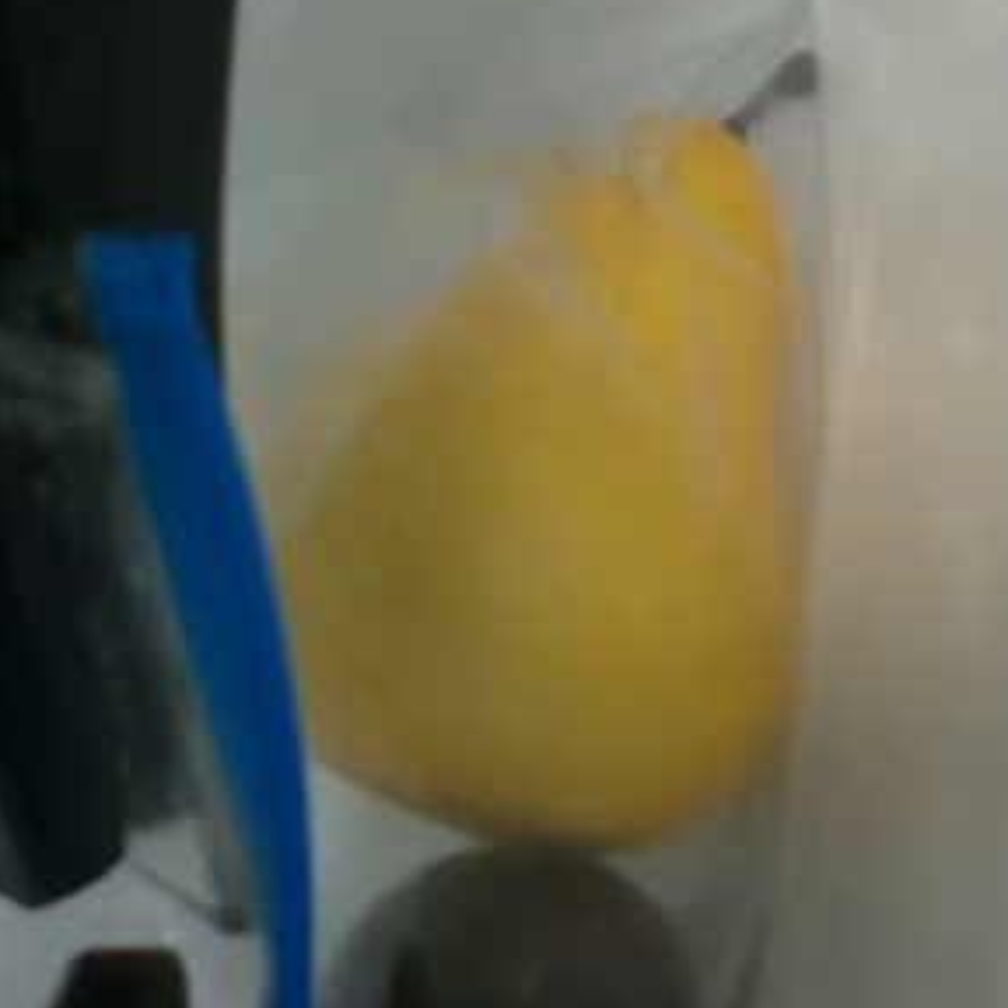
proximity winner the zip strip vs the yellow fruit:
The zip strip.
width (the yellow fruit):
0.050 meters.
